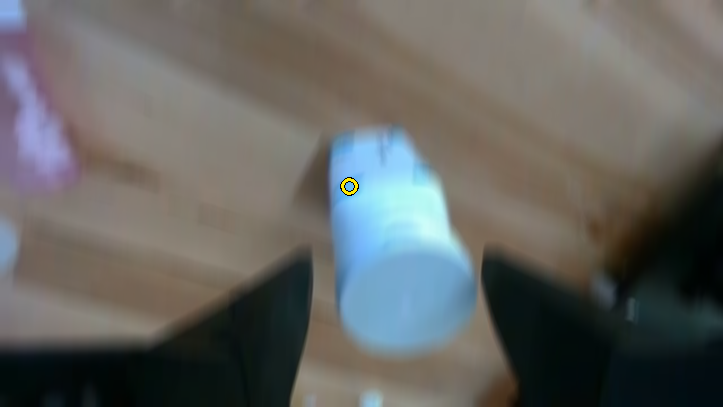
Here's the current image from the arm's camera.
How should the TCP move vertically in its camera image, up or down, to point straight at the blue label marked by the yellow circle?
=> Go up to aim at the blue label marked by the yellow circle.
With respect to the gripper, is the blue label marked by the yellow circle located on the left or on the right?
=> left
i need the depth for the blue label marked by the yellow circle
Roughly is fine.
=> Approximately 12cm.
